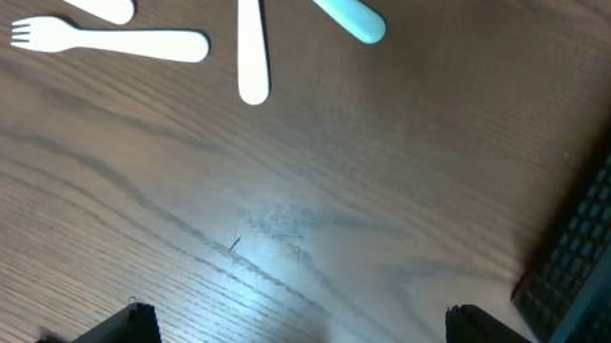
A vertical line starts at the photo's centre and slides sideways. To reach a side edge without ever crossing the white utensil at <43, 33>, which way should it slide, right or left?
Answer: right
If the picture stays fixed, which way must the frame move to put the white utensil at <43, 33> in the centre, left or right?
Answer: left
